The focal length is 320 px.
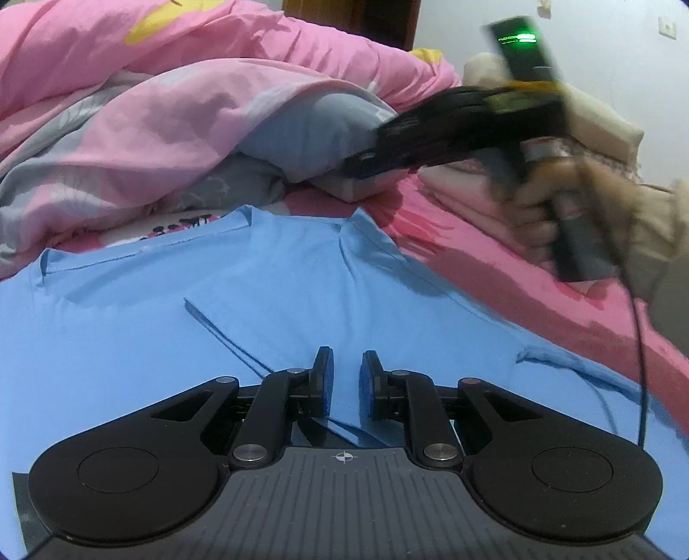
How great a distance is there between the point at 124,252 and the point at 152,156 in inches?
3.17

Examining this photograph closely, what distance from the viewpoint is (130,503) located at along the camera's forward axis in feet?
0.13

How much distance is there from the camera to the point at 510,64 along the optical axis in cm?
15.5

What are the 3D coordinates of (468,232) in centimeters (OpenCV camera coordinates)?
(14.9, -6.2, 37.1)

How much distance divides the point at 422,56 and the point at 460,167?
340mm

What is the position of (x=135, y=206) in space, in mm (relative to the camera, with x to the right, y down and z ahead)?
(-181, -66, 229)

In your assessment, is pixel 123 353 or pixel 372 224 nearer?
pixel 123 353

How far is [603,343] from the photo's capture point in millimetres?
210

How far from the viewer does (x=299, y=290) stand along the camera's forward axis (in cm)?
20.4

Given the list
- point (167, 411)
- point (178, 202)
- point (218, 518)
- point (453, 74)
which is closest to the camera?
point (218, 518)

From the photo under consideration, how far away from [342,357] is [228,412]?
8.5cm

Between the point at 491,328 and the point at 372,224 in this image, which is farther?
the point at 372,224

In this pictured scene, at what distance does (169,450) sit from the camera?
0.06 m

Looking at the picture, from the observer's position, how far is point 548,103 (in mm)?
131

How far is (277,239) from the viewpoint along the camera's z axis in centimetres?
25.6

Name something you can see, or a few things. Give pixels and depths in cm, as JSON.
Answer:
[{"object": "pink-and-grey duvet", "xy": [181, 129], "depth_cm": 22.2}, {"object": "blue shirt", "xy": [258, 309], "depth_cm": 17.9}, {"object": "pink bedsheet", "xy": [495, 276], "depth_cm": 28.4}]

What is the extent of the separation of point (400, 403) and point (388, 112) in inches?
11.02

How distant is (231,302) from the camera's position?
0.18 metres
